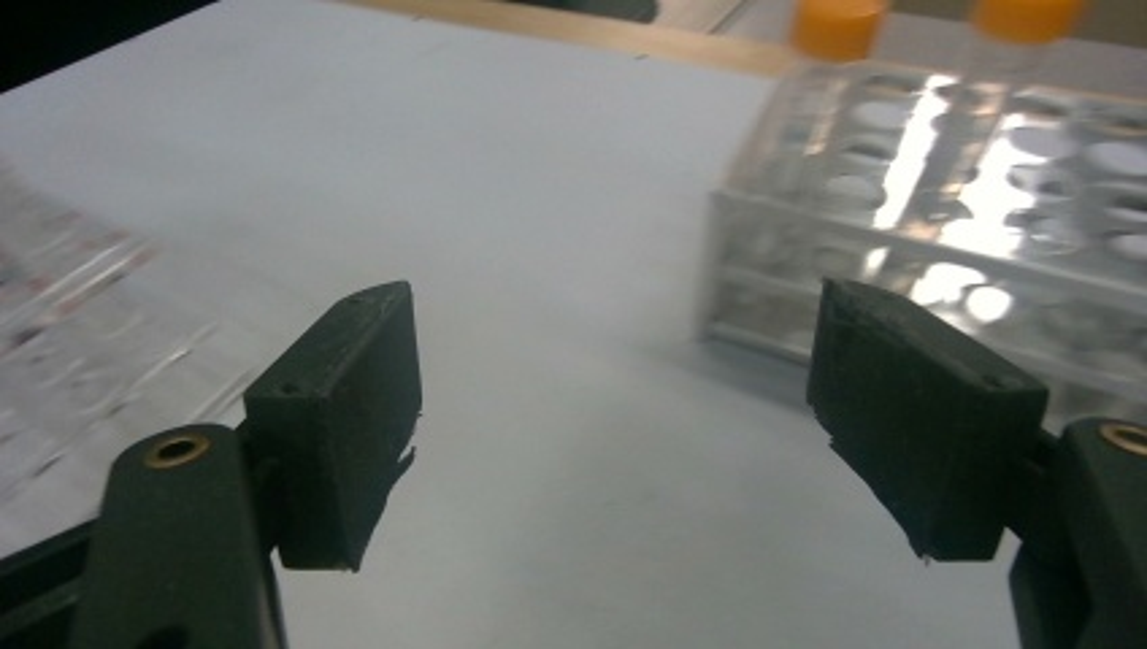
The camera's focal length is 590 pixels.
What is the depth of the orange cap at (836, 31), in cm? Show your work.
True size ≈ 1.9 cm
Edges: (791, 31), (875, 31)
Size in pixels = 875 - 791 = 84 px
Depth = focal length · true size / size in pixels = 590 · 1.9 / 84 = 13.3 cm
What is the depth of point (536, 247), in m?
0.280
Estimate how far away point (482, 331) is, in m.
0.246
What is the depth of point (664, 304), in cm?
25.1
